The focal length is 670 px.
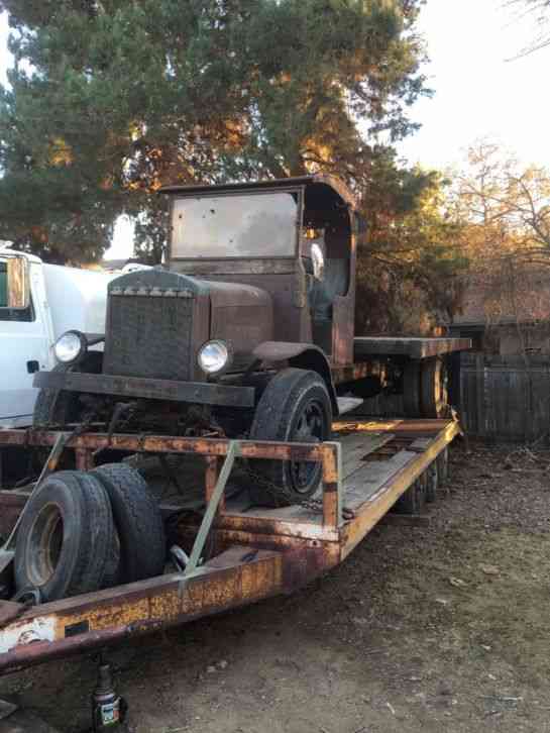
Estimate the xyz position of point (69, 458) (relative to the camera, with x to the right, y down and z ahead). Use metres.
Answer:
(-1.42, 0.64, 4.62)

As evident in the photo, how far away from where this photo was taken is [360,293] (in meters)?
13.1

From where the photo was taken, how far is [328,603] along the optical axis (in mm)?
4617

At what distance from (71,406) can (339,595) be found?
2.37 m

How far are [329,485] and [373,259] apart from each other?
10.0 m

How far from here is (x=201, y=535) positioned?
3.34 m

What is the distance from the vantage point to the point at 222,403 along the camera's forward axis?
13.5ft

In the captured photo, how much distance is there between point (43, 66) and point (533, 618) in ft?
39.6

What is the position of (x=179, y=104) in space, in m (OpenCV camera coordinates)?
(-1.59, -4.35, 11.13)

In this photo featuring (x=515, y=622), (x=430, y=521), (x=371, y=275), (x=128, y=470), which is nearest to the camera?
(x=128, y=470)

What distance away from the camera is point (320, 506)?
12.2ft

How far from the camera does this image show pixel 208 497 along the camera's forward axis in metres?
3.71

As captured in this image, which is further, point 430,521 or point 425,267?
point 425,267

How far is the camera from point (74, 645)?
8.89ft

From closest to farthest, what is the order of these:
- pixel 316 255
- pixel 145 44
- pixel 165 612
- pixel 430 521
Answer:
1. pixel 165 612
2. pixel 316 255
3. pixel 430 521
4. pixel 145 44

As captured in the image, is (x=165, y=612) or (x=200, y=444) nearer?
(x=165, y=612)

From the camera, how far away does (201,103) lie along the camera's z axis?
1154cm

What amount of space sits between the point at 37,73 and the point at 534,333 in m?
9.99

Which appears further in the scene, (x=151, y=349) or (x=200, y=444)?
(x=151, y=349)

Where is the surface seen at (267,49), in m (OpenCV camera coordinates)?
(-0.12, -5.35, 11.34)

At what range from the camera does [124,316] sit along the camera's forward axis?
4.62 meters

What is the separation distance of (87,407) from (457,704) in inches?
121

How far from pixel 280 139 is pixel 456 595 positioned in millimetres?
8220
